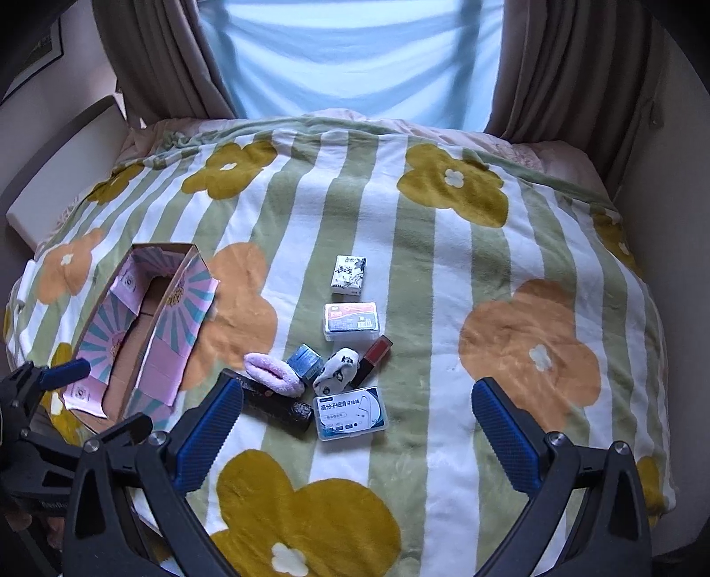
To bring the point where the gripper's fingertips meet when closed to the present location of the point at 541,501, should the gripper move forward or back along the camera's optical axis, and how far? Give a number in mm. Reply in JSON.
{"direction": "back", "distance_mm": 86}

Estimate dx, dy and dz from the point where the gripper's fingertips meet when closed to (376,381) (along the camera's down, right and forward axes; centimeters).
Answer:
(7.1, 2.9, 23.4)

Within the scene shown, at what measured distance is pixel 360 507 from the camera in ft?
0.80

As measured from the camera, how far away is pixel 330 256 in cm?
47.0

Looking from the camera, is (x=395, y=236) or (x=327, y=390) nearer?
(x=327, y=390)

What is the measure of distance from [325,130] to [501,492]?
2.747ft

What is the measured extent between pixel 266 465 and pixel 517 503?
12.81 inches

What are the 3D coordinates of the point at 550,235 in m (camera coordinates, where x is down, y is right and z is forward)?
(-0.132, 0.379, 0.417)

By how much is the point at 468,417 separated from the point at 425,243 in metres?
0.29

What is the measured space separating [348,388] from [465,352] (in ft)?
0.59

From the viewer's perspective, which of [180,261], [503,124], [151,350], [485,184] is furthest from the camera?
[503,124]

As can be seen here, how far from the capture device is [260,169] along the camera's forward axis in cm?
57.6

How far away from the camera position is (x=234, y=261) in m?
0.47

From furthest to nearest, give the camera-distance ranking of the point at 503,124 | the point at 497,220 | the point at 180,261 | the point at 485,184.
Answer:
the point at 503,124
the point at 485,184
the point at 497,220
the point at 180,261

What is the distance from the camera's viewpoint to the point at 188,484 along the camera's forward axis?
0.198ft

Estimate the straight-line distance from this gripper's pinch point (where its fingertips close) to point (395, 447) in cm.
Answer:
24.1

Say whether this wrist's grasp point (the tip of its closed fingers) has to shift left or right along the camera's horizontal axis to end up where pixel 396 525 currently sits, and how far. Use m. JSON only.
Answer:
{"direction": "right", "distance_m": 0.044}

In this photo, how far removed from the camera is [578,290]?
0.37 metres

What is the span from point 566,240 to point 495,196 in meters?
0.18

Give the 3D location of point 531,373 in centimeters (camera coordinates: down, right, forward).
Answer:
(10.6, 26.8, 34.2)

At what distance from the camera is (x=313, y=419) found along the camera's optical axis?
337mm

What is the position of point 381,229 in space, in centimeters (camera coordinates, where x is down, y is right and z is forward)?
(-13.2, 4.7, 47.5)

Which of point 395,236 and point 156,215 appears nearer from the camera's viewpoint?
point 395,236

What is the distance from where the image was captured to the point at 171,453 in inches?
2.40

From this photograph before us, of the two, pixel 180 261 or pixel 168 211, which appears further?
pixel 168 211

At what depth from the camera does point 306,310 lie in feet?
1.38

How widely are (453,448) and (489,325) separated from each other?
199 millimetres
